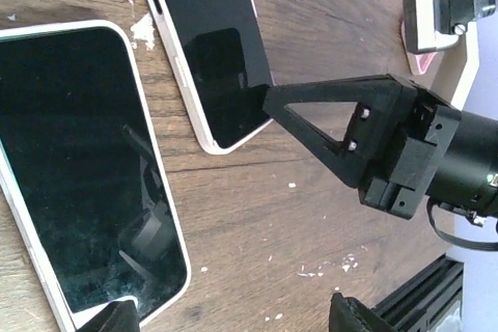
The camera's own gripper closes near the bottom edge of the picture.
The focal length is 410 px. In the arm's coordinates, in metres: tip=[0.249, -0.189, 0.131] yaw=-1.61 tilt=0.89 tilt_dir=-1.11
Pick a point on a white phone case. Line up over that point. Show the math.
White phone case: at (68, 321)
Spot straight below the gripper: (41, 248)
Error right in the picture ≈ 0.010 m
Error up in the picture ≈ -0.035 m
Picture right, in the arm's axes = (cos(yaw), sin(yaw)) = (cos(-1.61), sin(-1.61)) = (-0.039, -0.999)
Picture up, in the arm's axes = (-sin(yaw), cos(yaw)) = (0.999, -0.039)
Move = error right * picture right + error up * picture up = 0.010 * (-0.039, -0.999) + (-0.035) * (0.999, -0.039) = (-0.035, -0.009) m
Target = tip + move = (0.249, -0.189) + (-0.035, -0.009) = (0.214, -0.198) m
Length of the move = sqrt((-0.035)^2 + (-0.009)^2) = 0.036 m
Lined up already (within 0.02 m)? 0.036 >= 0.02, so no
